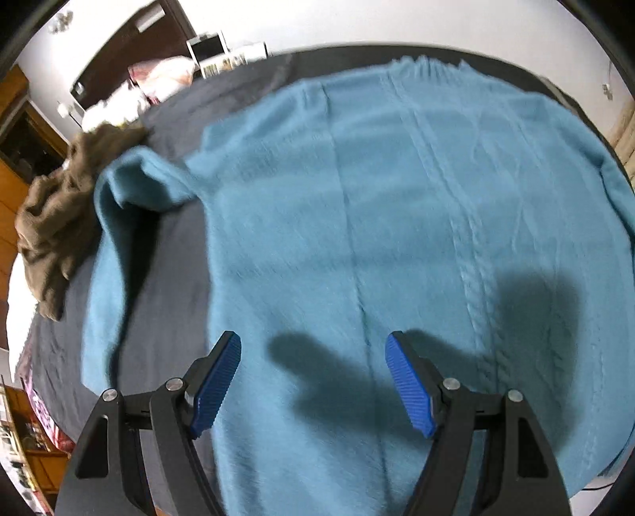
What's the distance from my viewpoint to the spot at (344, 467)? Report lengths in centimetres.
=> 10.7 centimetres
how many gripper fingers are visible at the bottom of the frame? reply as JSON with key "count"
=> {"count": 2}
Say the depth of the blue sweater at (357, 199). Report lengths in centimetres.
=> 17.0 centimetres
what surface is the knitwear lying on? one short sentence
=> It's lying on a bed with a dark grey cover.
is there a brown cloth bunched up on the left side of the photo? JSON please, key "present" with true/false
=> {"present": true}
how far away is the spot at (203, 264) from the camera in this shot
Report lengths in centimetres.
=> 17.9 centimetres
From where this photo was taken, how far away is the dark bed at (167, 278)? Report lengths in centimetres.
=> 18.5 centimetres
